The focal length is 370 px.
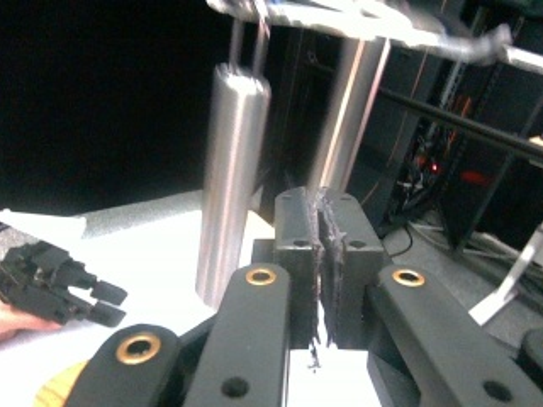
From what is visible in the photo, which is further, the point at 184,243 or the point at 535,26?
the point at 535,26

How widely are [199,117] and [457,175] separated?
137.9cm

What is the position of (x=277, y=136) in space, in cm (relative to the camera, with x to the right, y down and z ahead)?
(2.7, -30.1, 165.6)

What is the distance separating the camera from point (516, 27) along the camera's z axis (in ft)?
5.466

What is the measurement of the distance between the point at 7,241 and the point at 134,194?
0.481 metres

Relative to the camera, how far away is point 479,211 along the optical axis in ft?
5.158

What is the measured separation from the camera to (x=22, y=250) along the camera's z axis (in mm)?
377

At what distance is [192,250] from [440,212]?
183.7cm

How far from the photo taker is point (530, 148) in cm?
93.0

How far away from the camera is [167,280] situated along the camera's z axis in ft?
1.775

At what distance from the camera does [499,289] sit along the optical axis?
1.578 m

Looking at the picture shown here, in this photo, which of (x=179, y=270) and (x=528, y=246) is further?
(x=528, y=246)

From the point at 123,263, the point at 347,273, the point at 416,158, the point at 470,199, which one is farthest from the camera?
the point at 416,158

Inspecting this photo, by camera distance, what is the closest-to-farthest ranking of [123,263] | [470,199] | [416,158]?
1. [123,263]
2. [470,199]
3. [416,158]

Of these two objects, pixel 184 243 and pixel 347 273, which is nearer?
pixel 347 273

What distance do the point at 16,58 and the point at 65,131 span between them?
10.50 inches

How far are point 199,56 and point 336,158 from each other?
1394 millimetres

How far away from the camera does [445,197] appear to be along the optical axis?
205.9 cm

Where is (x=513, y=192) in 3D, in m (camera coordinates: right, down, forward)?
(1.293, -0.059, 1.943)

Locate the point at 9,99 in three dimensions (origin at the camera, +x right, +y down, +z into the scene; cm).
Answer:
(-78.9, -31.4, 110.7)

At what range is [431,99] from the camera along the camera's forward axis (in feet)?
6.217

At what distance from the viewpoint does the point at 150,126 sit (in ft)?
4.746

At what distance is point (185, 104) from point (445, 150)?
1.396m
